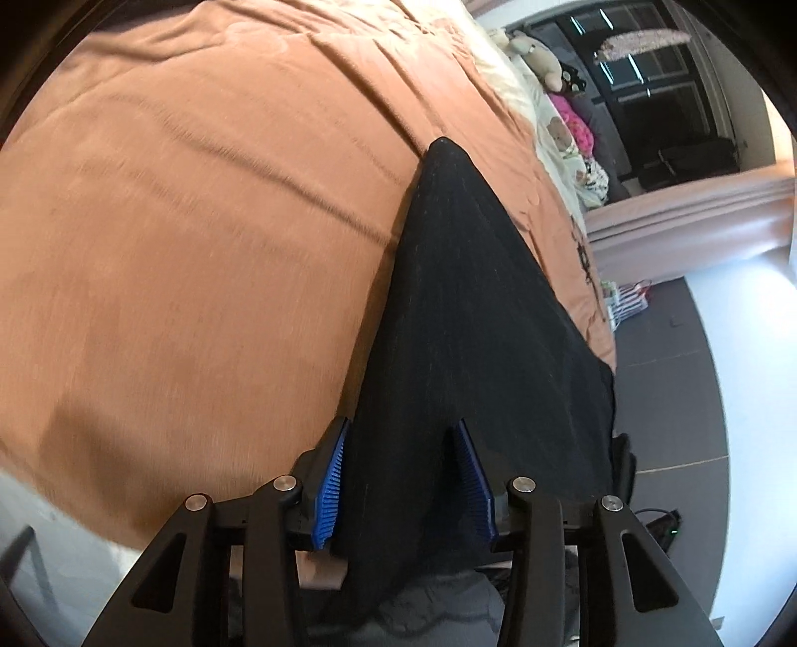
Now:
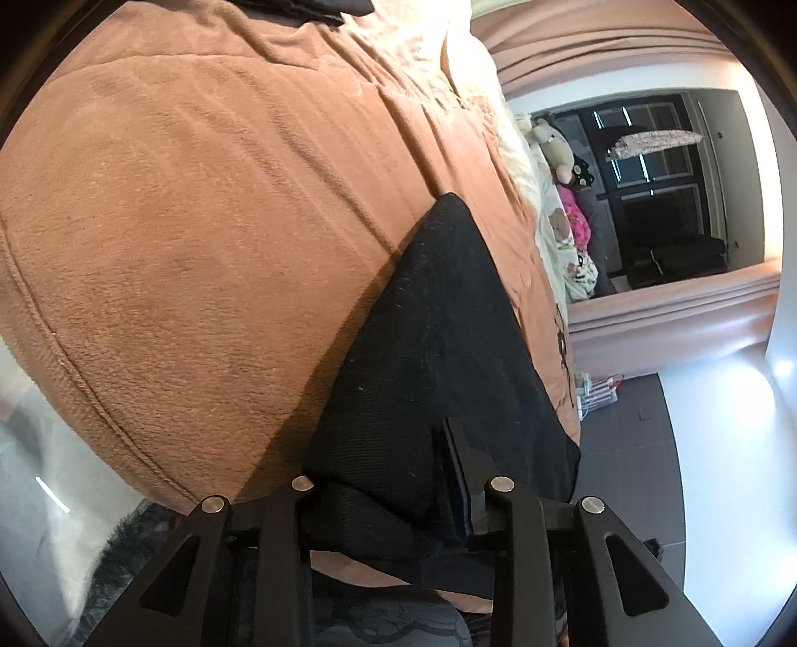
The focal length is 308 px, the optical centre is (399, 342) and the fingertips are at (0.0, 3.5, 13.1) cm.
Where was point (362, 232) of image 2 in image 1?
[308, 212]
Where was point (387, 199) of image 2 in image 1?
[340, 156]
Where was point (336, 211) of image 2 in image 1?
[267, 198]
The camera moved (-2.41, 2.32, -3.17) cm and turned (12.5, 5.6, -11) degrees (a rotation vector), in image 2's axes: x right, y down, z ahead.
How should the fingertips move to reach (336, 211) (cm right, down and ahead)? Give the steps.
Match in image 1: (267, 198)
Lens distortion: too large to triangulate
Depth by eye ≈ 14.8 cm
Right of the camera ≈ -3.3 cm
Down from the camera ≈ -6.9 cm
Offset = (right, down, depth) − fingertips = (-3.3, -6.9, 14.8) − (0.0, 3.5, 13.1) = (-3.3, -10.4, 1.7) cm
Is that point where the fingertips would close? no
